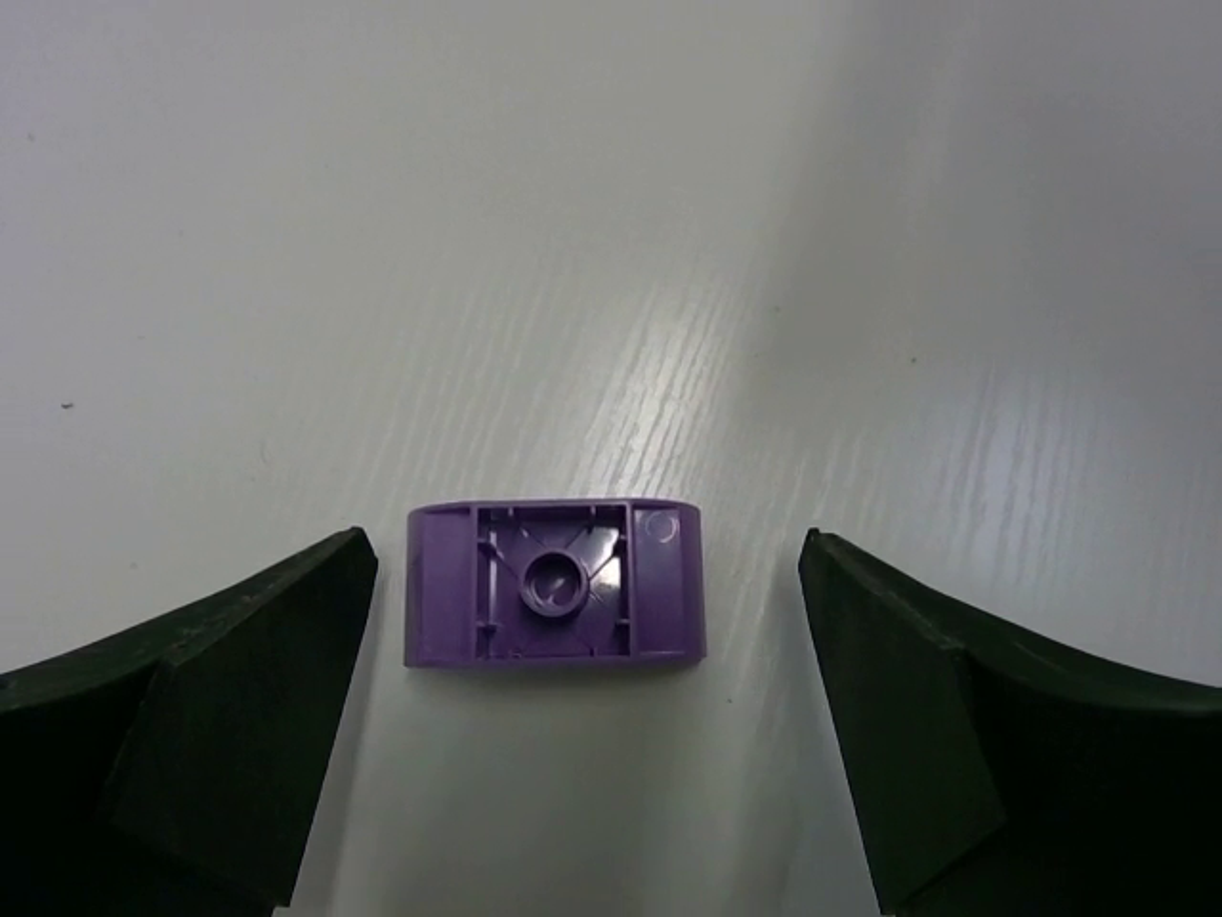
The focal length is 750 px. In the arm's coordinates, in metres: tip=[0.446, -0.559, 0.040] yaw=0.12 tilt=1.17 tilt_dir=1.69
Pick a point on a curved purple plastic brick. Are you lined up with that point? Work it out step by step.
Curved purple plastic brick: at (541, 581)
Where the gripper would land, going straight down: (584, 552)
Error right in the image ≈ -0.009 m
Error up in the image ≈ -0.005 m
Image right, in the arm's axes = (cos(yaw), sin(yaw)) = (cos(0.12), sin(0.12)) = (0.993, 0.120)
Image up, in the arm's axes = (-sin(yaw), cos(yaw)) = (-0.120, 0.993)
Move = error right × image right + error up × image up = -0.009 × (0.993, 0.120) + (-0.005) × (-0.120, 0.993) = (-0.008, -0.006) m
Goal = tip + move = (0.446, -0.559) + (-0.008, -0.006) = (0.438, -0.565) m
Length of the move = √((-0.008)² + (-0.006)²) = 0.010 m
Lined up (within 0.02 m)? 0.010 < 0.02, so yes
